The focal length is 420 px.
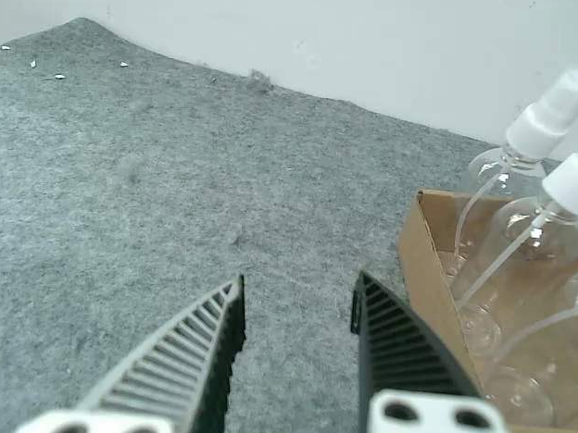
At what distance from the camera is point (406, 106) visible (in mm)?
453

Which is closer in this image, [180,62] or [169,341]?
[169,341]

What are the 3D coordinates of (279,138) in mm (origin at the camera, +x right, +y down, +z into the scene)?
(-9, -75, 401)

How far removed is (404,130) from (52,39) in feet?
1.363

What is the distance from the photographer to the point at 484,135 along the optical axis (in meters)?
0.443

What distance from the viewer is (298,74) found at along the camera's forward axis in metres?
0.471

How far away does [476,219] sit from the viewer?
248 millimetres

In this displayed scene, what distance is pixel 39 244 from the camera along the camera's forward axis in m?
0.273

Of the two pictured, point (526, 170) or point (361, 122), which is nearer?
point (526, 170)

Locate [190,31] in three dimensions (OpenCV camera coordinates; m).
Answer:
(-0.114, -0.213, 0.485)

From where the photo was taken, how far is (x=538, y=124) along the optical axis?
7.69 inches

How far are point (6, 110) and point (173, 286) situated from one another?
0.266 metres

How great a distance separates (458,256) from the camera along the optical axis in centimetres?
29.3

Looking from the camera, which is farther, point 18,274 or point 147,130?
point 147,130

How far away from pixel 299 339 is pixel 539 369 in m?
0.141

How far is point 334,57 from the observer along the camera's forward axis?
447mm

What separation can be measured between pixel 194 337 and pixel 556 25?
417 mm

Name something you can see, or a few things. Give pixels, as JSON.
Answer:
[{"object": "capped clear plastic bottles", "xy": [496, 170]}]
